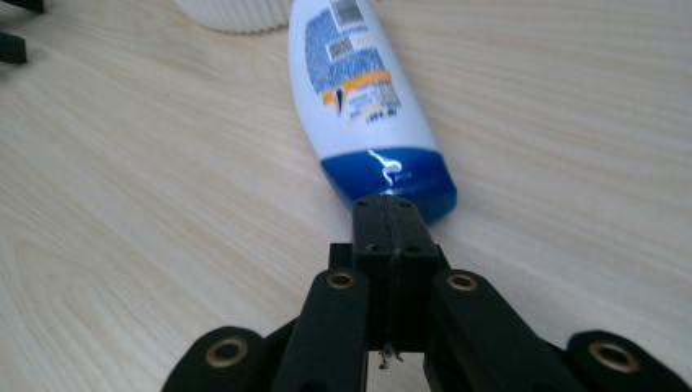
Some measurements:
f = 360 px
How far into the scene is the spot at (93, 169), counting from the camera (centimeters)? 22.6 centimeters
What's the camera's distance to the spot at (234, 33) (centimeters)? 27.3 centimeters
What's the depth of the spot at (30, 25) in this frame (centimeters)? 34.6 centimeters
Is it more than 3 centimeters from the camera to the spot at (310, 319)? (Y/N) Y
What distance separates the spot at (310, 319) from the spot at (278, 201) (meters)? 0.131 meters
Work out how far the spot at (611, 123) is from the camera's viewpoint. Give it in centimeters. 17.4 centimeters
